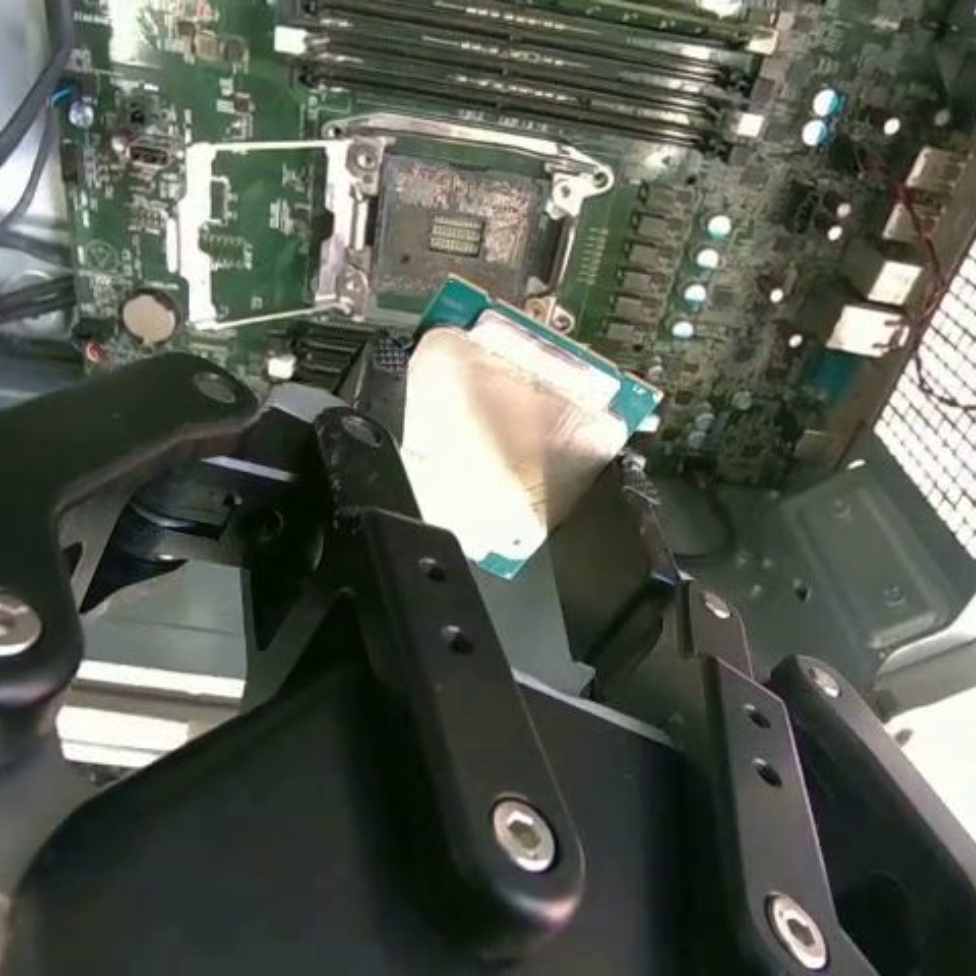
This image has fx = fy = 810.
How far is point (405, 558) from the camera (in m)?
0.086
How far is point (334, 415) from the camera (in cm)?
11.5
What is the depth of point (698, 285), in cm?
29.9
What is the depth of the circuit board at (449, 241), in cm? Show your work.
Real span ≈ 29.8 cm
Edge pixels: (76, 241), (899, 241)
Apparent span = 899 − 76 = 823 px
Depth = focal length × real span ÷ apparent span = 810 × 29.8 ÷ 823 = 29.3 cm
